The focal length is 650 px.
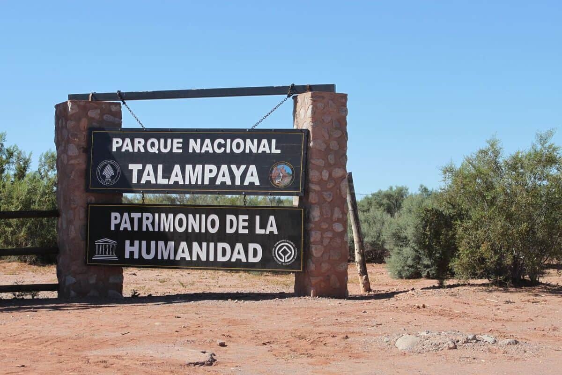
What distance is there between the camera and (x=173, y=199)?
2583cm

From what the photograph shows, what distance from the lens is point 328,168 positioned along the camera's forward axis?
12555 mm

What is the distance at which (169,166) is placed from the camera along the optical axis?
42.1 ft

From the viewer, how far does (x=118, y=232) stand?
12930 mm

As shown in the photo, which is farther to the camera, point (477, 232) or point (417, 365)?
point (477, 232)

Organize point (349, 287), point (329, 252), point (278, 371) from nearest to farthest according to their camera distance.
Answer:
point (278, 371), point (329, 252), point (349, 287)

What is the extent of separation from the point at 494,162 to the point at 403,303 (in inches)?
160

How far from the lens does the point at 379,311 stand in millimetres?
11008

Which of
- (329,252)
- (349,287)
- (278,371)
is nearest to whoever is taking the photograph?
(278,371)

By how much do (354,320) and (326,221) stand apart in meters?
2.81

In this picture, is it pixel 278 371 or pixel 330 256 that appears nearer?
pixel 278 371

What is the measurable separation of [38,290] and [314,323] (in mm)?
5987

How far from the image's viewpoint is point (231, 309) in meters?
11.2

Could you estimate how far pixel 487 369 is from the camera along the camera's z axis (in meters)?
7.10

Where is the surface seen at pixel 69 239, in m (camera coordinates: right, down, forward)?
(-4.22, 1.04, 12.98)

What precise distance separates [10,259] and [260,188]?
1404 cm

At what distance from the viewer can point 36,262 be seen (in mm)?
22156

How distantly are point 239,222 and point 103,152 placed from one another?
3085 millimetres

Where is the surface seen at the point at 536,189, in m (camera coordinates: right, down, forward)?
(5.19, 0.03, 13.20)

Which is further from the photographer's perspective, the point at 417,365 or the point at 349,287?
the point at 349,287

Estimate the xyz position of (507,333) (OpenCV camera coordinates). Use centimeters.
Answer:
(320, 205, 917)

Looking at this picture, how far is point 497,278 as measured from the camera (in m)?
13.8

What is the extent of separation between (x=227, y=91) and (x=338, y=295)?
180 inches
